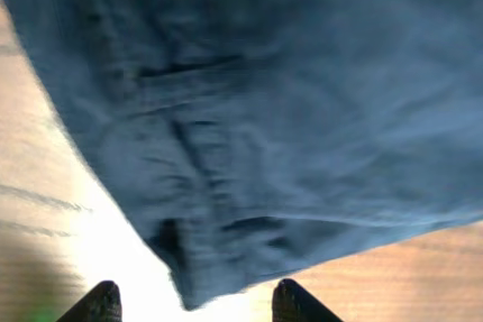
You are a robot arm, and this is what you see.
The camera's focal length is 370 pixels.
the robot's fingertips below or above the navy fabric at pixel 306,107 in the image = below
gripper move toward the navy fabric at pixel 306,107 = right: 4.8 cm, then up: 2.6 cm, then forward: 8.6 cm
